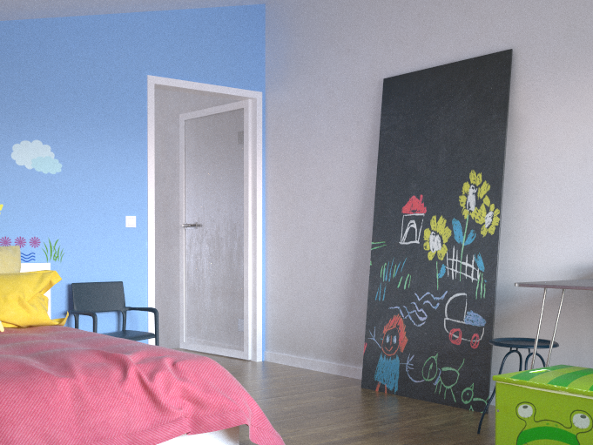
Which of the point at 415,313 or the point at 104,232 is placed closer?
the point at 415,313

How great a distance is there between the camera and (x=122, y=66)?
5341 millimetres

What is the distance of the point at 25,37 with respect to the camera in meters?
4.90

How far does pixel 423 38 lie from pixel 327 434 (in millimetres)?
2586

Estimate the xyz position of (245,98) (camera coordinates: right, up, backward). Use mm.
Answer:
(-400, 971, -6113)

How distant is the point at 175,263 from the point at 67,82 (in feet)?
8.17

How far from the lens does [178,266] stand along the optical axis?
7.10m

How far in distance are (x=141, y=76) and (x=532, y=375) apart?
354 centimetres

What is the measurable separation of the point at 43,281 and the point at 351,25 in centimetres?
274

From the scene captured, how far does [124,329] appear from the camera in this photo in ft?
17.0

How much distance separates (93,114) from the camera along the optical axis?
5189mm

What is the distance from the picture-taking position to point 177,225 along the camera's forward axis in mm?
7137

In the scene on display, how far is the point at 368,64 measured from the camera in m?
5.31

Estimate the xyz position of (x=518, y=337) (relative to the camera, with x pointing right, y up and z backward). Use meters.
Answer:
(1.24, -0.65, -4.39)

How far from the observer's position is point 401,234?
4.88m

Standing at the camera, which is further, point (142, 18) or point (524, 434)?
point (142, 18)

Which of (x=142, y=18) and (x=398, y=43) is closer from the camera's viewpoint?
(x=398, y=43)

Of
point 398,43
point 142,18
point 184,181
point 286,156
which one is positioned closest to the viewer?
point 398,43

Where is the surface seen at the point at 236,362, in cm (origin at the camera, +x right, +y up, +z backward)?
(-47, -110, -598)

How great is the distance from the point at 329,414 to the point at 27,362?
1811 millimetres

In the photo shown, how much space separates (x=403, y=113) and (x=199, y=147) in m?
2.19

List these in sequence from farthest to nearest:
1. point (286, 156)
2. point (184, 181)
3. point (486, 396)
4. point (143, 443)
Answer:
point (184, 181), point (286, 156), point (486, 396), point (143, 443)

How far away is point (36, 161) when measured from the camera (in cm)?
491
